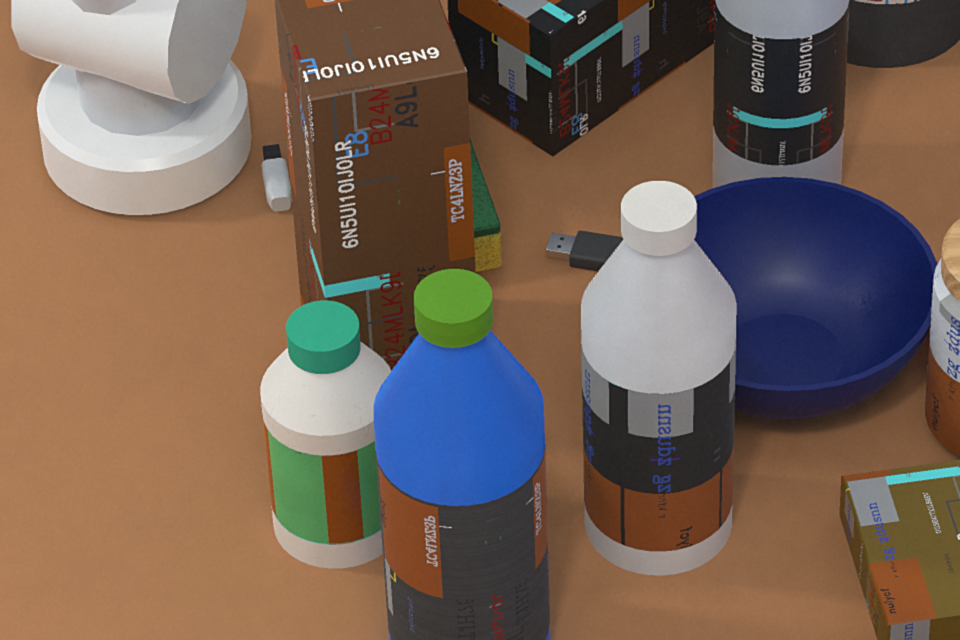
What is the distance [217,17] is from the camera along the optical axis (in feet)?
5.888

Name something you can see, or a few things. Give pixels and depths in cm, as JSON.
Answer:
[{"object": "bowl", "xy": [816, 291], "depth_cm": 177.0}]

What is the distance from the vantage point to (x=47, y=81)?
1853 millimetres

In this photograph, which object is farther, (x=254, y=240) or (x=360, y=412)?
(x=254, y=240)

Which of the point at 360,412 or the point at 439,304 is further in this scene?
the point at 360,412

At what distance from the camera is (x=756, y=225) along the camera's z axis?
1.771 m

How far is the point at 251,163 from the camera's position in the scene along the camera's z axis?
1856mm

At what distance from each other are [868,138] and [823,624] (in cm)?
30.7

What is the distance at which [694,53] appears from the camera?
6.229ft

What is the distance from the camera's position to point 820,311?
1.766 metres

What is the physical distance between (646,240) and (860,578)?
197 millimetres

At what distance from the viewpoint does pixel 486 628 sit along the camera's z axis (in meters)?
1.581

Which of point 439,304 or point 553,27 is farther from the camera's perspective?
point 553,27

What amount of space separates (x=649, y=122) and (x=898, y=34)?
12.7 cm

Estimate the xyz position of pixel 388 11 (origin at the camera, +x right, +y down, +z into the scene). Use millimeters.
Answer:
(-38, -128, 1631)

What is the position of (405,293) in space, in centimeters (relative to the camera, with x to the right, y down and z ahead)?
(-3.2, -1.1, 168.1)

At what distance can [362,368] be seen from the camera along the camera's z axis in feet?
5.302

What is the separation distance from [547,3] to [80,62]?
21.7 cm
